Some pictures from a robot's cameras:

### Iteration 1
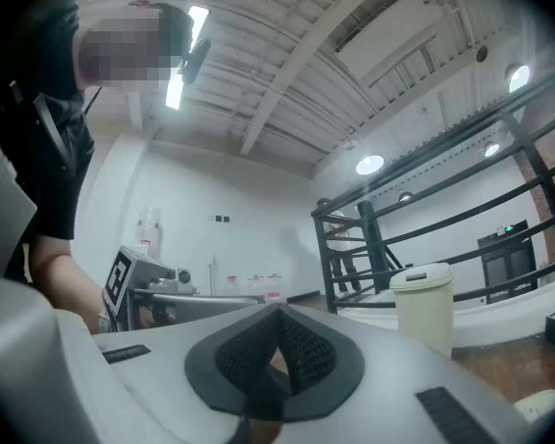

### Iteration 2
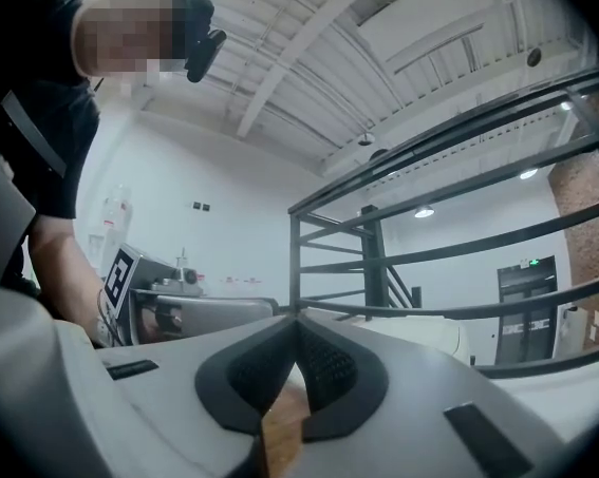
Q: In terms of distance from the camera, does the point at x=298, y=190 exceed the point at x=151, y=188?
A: yes
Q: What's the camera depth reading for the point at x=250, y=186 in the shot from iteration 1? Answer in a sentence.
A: The camera is separated from the point at x=250, y=186 in the shot from iteration 1 by 3.2 m.
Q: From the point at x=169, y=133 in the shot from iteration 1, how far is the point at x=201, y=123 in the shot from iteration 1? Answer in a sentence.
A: The estimated distance from the point at x=201, y=123 in the shot from iteration 1 to the point at x=169, y=133 in the shot from iteration 1 is 0.8 m.
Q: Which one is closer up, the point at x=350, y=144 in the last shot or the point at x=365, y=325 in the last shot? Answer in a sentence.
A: Measured from the camera, the closer of the point at x=350, y=144 in the last shot and the point at x=365, y=325 in the last shot is the point at x=365, y=325 in the last shot.
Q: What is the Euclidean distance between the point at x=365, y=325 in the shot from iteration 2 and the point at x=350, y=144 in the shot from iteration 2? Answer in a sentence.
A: Measured in 3D, the distance from the point at x=365, y=325 in the shot from iteration 2 to the point at x=350, y=144 in the shot from iteration 2 is 3.6 m.
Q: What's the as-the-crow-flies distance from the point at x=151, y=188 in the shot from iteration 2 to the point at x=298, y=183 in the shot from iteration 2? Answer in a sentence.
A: The estimated distance from the point at x=298, y=183 in the shot from iteration 2 to the point at x=151, y=188 in the shot from iteration 2 is 2.8 m.
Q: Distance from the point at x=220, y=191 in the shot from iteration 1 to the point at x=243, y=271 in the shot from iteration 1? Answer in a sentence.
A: As the crow flies, the point at x=243, y=271 in the shot from iteration 1 to the point at x=220, y=191 in the shot from iteration 1 is 1.6 m.
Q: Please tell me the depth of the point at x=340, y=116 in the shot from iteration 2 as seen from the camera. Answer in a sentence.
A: The estimated depth of the point at x=340, y=116 in the shot from iteration 2 from the camera is 2.7 m.
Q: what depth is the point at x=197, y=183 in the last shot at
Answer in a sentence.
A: The picture puts the point at x=197, y=183 in the last shot at a depth of 2.3 m.
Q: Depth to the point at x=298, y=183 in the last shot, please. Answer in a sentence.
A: The point at x=298, y=183 in the last shot sits 3.5 m from the camera.
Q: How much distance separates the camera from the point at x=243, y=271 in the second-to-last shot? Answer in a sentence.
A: The depth of the point at x=243, y=271 in the second-to-last shot is 2.4 m.
